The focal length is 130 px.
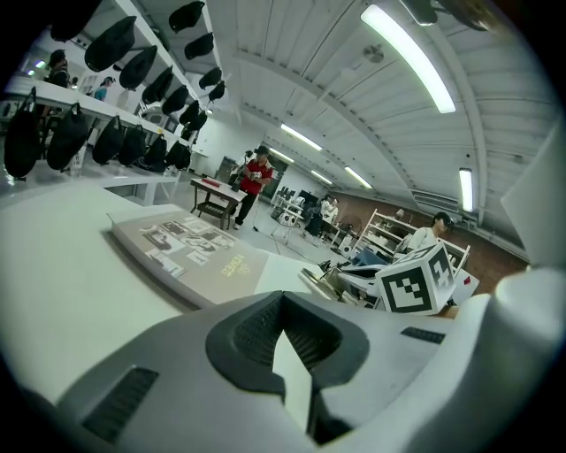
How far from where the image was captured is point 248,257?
24.3 centimetres

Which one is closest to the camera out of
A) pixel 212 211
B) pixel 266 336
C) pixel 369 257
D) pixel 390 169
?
pixel 266 336

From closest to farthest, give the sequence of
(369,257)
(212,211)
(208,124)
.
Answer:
(212,211) < (369,257) < (208,124)

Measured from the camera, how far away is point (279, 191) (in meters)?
4.86

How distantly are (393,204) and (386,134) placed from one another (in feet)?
8.97

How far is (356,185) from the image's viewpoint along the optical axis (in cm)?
465.3

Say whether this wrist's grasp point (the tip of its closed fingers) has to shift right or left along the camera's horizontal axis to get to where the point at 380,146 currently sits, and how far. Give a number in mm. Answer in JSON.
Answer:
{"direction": "right", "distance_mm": 2043}

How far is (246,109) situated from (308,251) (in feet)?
14.05

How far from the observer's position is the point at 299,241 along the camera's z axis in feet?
11.55

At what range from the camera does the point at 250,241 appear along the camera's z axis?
2.21 meters

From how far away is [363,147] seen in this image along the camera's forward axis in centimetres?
267.0

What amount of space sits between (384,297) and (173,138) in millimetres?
1584

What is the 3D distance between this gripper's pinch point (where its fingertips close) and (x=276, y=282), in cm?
17.1

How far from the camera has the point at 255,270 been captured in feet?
0.71

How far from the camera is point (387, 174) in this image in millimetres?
3107

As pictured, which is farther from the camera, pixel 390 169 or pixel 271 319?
pixel 390 169

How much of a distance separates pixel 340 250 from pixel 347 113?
4067 mm

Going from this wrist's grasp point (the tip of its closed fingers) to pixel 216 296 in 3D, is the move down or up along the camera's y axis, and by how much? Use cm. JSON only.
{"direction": "down", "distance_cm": 3.0}

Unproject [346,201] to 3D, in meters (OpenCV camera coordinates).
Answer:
(2.528, -0.939, 4.911)

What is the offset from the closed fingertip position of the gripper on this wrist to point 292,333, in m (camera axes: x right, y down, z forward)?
(0.000, 0.029, -0.024)

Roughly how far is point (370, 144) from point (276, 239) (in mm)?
2826

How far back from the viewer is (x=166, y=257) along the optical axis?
140mm

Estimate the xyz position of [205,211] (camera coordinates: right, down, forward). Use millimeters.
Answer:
(-1045, -196, 1701)

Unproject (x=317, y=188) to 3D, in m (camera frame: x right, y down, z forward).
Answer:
(1.388, -1.425, 4.929)

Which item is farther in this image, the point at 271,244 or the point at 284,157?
the point at 284,157

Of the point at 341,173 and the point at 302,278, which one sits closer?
the point at 302,278

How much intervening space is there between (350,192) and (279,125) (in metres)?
3.50
